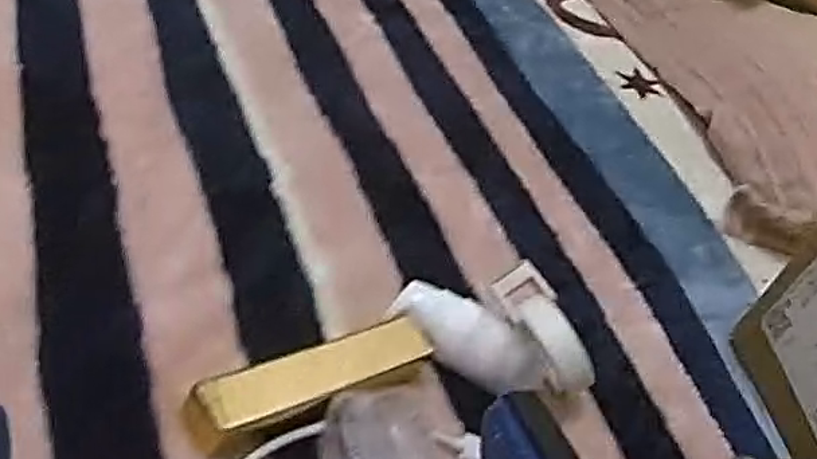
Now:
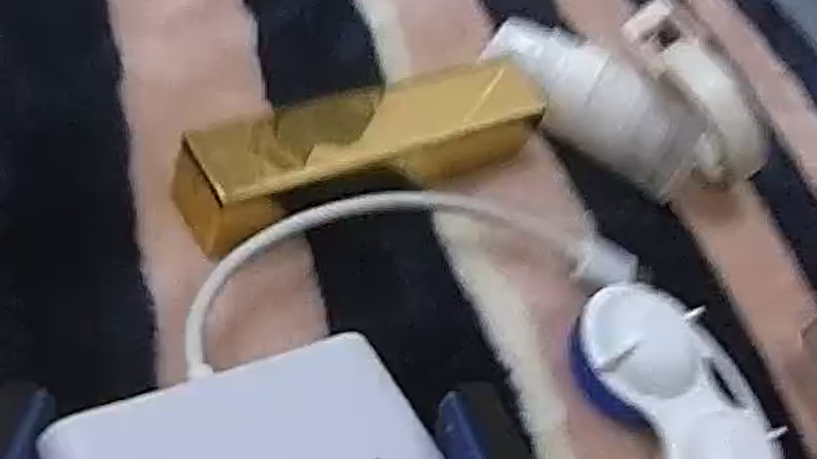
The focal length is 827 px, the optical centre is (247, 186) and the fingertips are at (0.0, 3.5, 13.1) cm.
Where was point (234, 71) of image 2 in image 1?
[219, 327]
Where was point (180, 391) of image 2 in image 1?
out of view
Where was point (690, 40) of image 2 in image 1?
[544, 293]
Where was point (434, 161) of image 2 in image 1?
[360, 390]
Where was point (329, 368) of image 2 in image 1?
out of view
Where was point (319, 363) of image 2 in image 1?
out of view
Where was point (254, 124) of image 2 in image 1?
[239, 376]
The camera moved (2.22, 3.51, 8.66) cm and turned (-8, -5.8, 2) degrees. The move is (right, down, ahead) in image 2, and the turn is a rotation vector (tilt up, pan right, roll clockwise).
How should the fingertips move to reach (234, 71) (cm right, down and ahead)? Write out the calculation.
In image 1: (219, 327)
Lens distortion: small
With the camera's turn undone = (219, 327) rotated by (8, 5.8, -2) degrees = (306, 210)
Parallax in y = 210 - 71 = 139 px
Pixels from centre = 210 - 186 = 24 px
Depth = (focal length · move down - pixels from centre · move ahead) / parallax = (827 · 3.51 - 24 · 8.66) / 139 = (2902.77 - 207.84) / 139 = 2694.93 / 139 = 19.4 cm
Right of the camera = (x - centre x) · depth / focal length = (234 - 247) · 19.4 / 827 = -0.3 cm
Down from the camera = (y - centre y) · depth / focal length = (71 - 186) · 19.4 / 827 = -2.7 cm
From the fingertips = (right, down, depth) - fingertips = (-0.3, -2.7, 19.4) - (0.0, 3.5, 13.1) = (-0.3, -6.2, 6.3) cm
Between the fingers? no
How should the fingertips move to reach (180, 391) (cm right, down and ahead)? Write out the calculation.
In image 1: out of view, so can't triangulate
Depth by eye ≈ 11.2 cm
Right of the camera = (x - centre x) · depth / focal length = (180 - 247) · 11.2 / 827 = -0.9 cm
Down from the camera = (y - centre y) · depth / focal length = (391 - 186) · 11.2 / 827 = 2.8 cm
From the fingertips = (right, down, depth) - fingertips = (-0.9, 2.8, 11.2) - (0.0, 3.5, 13.1) = (-0.9, -0.7, -1.9) cm
Between the fingers? maybe
